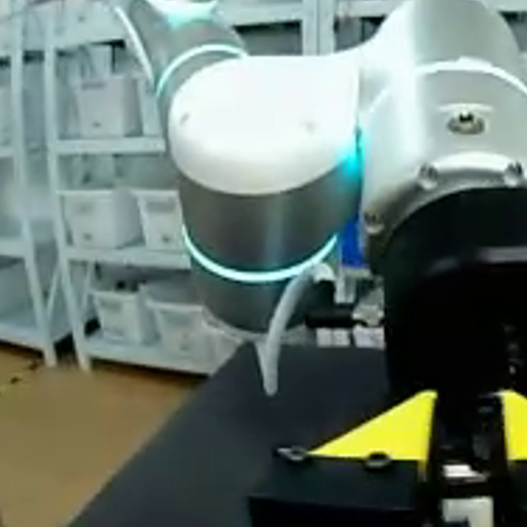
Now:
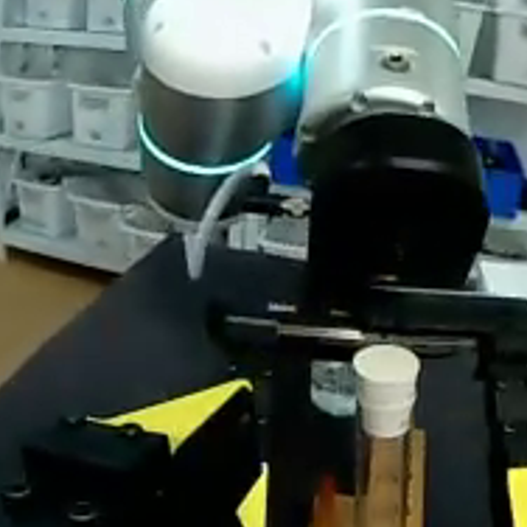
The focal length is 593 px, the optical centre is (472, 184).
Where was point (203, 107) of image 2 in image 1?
[250, 207]
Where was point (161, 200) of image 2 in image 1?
[220, 313]
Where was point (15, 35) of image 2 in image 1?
[72, 147]
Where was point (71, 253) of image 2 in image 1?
[156, 359]
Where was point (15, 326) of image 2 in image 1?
[106, 434]
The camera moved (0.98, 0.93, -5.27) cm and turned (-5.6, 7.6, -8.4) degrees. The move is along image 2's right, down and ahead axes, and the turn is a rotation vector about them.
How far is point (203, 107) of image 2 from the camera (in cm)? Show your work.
Match in image 1: (250, 207)
Lens distortion: too large to triangulate
Estimated depth ≈ 32.0 cm
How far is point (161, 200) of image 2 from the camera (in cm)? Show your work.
Match in image 1: (220, 313)
Lens distortion: too large to triangulate
Estimated depth ≈ 37.8 cm
